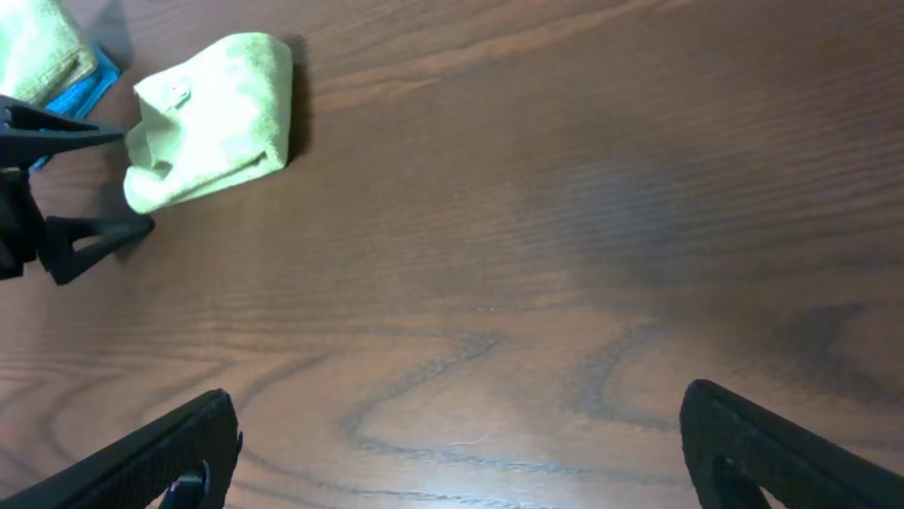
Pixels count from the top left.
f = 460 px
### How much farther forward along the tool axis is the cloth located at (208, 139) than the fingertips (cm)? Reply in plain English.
27.4 centimetres ahead.

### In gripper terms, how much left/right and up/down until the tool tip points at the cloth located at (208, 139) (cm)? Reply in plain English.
18.2 centimetres left and 0.6 centimetres up in the gripper's frame.

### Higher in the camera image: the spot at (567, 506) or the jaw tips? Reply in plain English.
In the camera image, the jaw tips appear higher than the spot at (567, 506).

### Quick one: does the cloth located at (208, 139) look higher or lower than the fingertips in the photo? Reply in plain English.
The cloth located at (208, 139) is higher in the photo.

